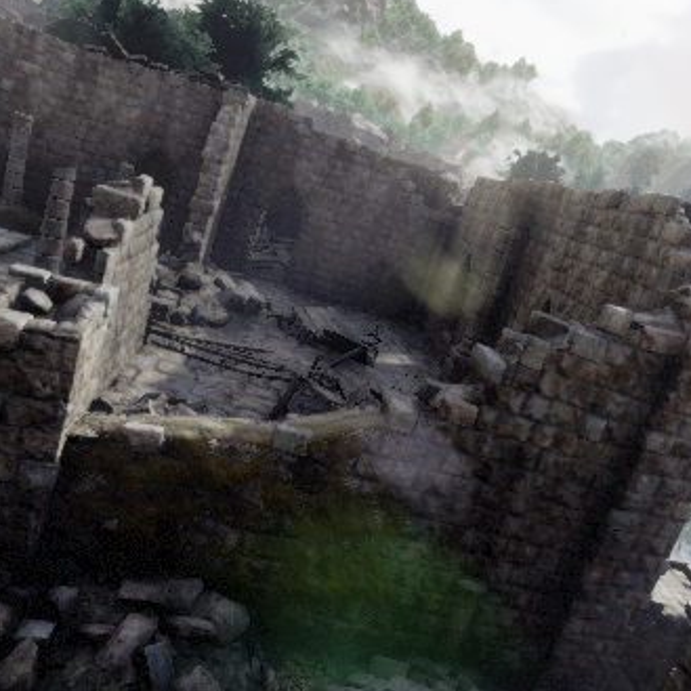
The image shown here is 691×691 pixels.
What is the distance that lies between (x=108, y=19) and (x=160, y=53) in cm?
314

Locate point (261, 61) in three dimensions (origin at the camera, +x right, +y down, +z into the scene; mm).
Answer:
(-6032, -21642, 53051)

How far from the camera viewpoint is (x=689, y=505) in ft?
34.3

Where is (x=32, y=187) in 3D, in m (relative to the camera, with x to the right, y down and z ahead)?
(-11.89, -6.08, 28.00)

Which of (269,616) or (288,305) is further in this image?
(288,305)

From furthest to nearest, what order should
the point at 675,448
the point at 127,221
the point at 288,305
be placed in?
the point at 288,305 → the point at 127,221 → the point at 675,448

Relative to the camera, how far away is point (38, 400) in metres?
9.41

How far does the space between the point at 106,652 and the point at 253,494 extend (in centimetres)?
275

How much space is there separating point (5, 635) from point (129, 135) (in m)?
22.5

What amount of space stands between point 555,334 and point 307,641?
21.0 ft

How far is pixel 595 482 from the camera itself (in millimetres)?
10623

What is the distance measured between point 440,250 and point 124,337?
56.5 ft

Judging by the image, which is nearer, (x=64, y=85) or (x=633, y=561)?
(x=633, y=561)

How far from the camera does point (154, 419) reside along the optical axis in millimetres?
10407

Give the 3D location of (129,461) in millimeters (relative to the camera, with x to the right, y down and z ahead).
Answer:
(-3012, 1665, 10060)

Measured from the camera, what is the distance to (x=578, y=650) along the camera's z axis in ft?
36.7

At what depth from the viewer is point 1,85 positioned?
26.9 m

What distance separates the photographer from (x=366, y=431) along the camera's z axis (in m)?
10.3

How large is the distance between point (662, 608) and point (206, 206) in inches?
714

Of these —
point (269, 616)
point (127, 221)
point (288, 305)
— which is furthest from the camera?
point (288, 305)

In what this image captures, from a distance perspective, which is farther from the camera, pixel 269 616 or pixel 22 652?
pixel 269 616

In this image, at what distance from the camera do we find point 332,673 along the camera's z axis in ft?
35.5

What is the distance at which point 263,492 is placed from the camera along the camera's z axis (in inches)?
408
